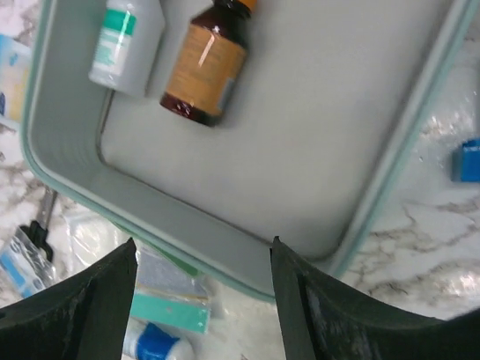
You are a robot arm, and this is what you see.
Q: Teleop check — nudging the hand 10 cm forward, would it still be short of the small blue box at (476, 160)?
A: nope
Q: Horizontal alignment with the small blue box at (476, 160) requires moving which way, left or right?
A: right
